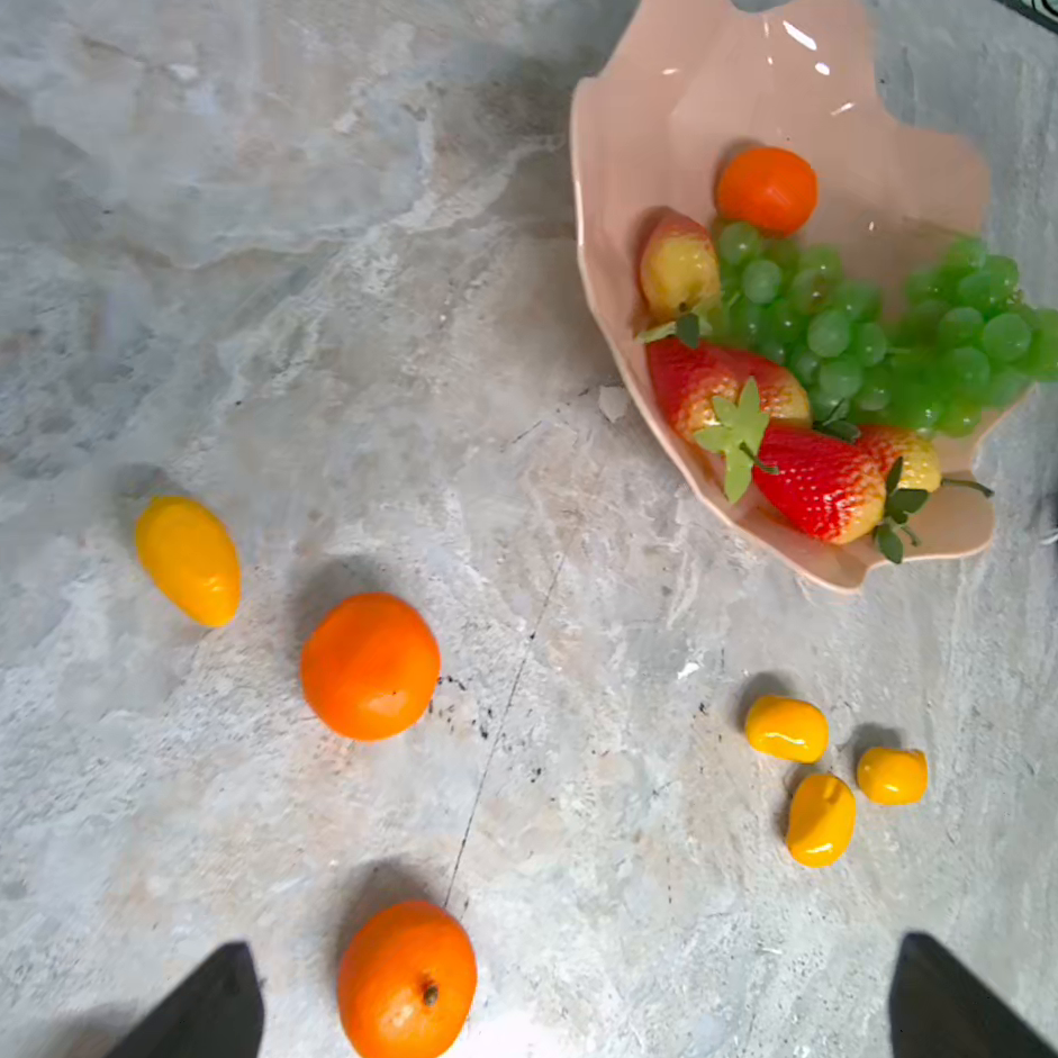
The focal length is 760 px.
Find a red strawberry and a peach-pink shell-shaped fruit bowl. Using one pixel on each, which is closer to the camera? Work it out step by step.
Red strawberry: at (823, 484), depth ≈ 29.2 cm
Peach-pink shell-shaped fruit bowl: at (719, 77), depth ≈ 33.5 cm
Comparison: 29.2 < 33.5
Closer to the camera: red strawberry
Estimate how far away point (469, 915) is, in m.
0.26
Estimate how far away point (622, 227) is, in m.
0.31
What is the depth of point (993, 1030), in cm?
7.5
